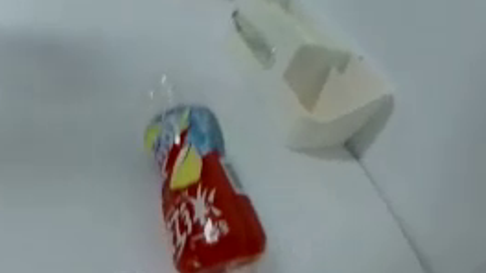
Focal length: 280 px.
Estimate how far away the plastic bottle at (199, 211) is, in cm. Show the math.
Real size ≈ 5.8 cm
Opposite edges: (165, 220), (249, 199)
Size in pixels = sqrt((249 - 165)^2 + (220 - 199)^2) = 87 px
Distance = focal length * real size / size in pixels = 280 * 5.8 / 87 = 18.7 cm
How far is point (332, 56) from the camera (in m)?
0.315
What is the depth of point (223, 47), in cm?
43.0
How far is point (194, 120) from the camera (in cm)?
20.7
